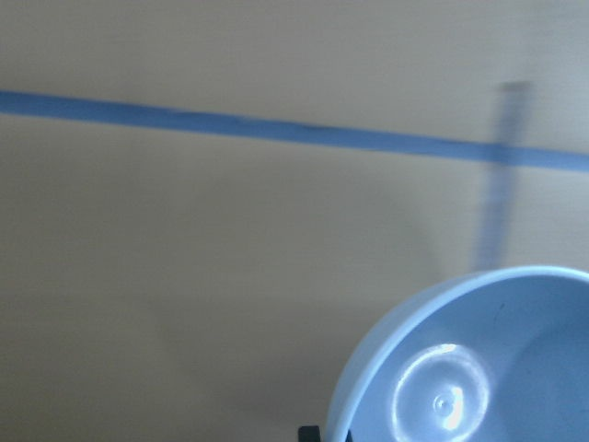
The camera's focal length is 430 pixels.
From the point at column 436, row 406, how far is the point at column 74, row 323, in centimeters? 17.1 cm.
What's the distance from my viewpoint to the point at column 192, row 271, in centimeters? 21.0 cm.
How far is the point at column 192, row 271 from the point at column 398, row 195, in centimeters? 11.5 cm.
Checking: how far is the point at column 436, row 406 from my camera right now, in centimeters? 19.2 cm.
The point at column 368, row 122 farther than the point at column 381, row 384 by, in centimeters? 4.4 cm.
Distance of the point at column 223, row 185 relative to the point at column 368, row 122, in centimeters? 8.4 cm.
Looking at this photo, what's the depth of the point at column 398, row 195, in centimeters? 23.2 cm.
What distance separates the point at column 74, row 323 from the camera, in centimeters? 20.1 cm.
